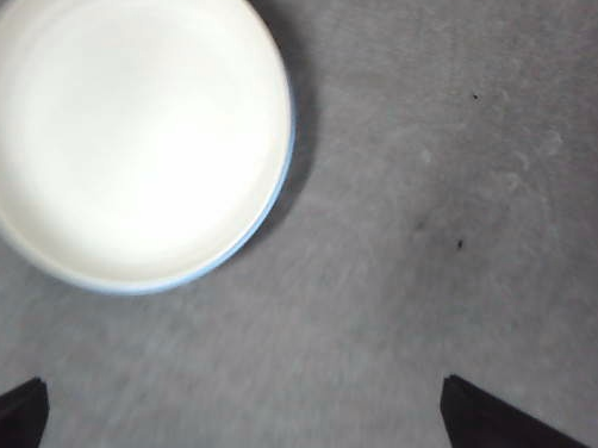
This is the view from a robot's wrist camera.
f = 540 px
What's the fingertip-to-target distance if the target is the white plate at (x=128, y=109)?
A. 46.3 cm B. 79.3 cm C. 27.0 cm D. 135.7 cm
Answer: C
